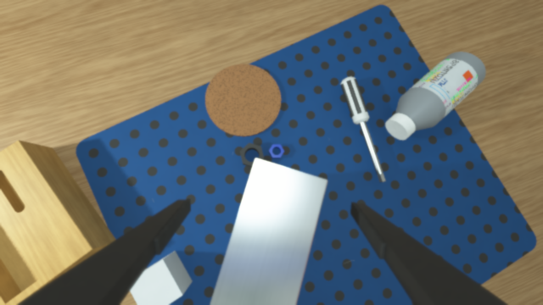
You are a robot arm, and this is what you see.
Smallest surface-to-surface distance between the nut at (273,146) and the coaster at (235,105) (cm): 2.1
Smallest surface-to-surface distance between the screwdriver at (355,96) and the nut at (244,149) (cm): 11.9
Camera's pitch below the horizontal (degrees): 80
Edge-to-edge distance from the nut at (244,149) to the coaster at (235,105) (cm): 1.1
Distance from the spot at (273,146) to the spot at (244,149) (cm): 3.5
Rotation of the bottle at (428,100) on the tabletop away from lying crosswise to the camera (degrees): 40
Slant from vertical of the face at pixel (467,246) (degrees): 90
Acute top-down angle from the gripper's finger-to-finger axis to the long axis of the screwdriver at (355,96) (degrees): 73
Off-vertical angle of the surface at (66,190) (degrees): 0
